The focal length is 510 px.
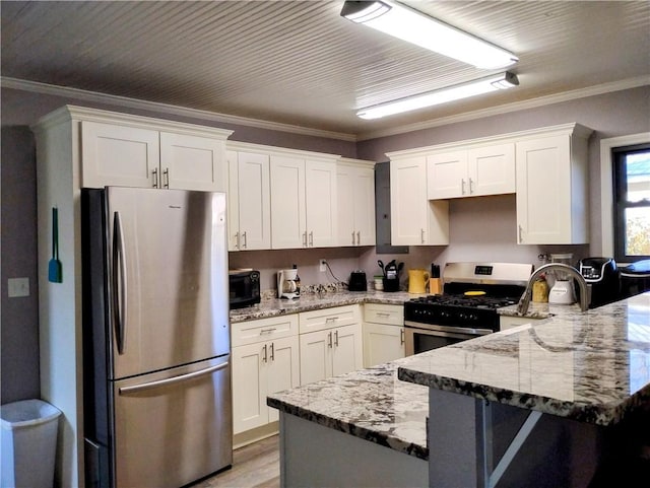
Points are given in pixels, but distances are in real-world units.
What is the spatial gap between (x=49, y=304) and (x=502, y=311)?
297 centimetres

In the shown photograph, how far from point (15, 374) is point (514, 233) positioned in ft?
12.4

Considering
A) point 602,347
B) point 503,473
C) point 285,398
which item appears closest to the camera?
point 503,473

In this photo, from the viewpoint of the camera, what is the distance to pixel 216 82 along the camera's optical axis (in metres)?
3.36

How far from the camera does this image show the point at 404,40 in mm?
2578

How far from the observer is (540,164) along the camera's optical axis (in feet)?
12.3

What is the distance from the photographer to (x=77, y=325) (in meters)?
2.88

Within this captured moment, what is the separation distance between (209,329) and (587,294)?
213 centimetres

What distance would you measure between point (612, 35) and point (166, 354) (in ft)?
10.00

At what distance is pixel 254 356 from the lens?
360 cm

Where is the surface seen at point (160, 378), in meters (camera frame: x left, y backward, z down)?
(0.95, -2.93, 0.78)

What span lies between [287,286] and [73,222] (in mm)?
1941

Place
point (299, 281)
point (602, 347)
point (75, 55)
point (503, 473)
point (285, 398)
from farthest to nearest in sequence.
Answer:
point (299, 281)
point (75, 55)
point (285, 398)
point (602, 347)
point (503, 473)

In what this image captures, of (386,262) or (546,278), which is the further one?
(386,262)

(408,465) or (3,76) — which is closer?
(408,465)

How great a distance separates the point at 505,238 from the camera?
14.0 feet

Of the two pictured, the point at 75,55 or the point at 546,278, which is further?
the point at 546,278

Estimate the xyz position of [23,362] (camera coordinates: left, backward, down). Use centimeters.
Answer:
(191, -321, 75)

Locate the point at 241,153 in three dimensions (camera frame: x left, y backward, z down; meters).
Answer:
(0.64, -3.88, -0.69)

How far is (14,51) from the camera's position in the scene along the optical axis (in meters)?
2.71

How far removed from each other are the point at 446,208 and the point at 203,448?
2861 millimetres

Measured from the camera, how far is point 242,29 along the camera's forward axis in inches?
99.0

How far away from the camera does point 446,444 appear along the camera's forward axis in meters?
0.98
